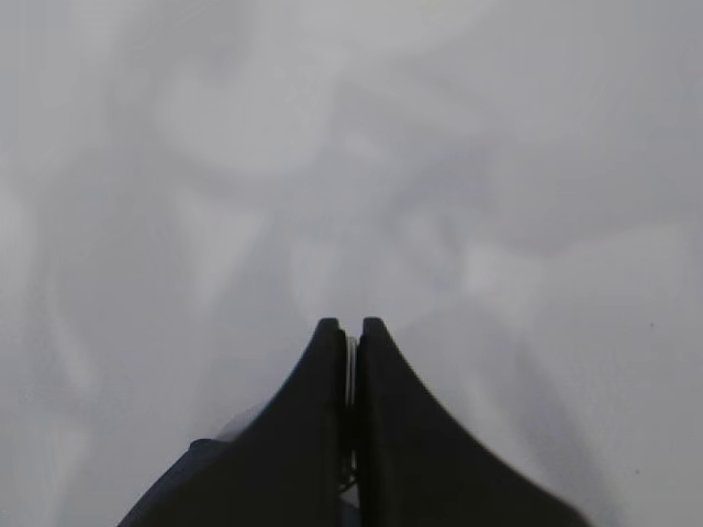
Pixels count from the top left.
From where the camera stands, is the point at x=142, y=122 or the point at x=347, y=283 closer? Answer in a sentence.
Out of the point at x=142, y=122 and the point at x=347, y=283, closest to the camera is the point at x=347, y=283.
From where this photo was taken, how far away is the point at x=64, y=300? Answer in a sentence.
The distance between the camera and the point at x=64, y=300 comes out to 259 mm.
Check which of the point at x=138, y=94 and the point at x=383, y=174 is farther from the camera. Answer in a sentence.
Of the point at x=138, y=94 and the point at x=383, y=174, the more remote from the camera is the point at x=138, y=94.
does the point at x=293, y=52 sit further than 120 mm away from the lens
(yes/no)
yes
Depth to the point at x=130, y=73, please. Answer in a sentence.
The camera sees the point at x=130, y=73 at a depth of 274 mm.
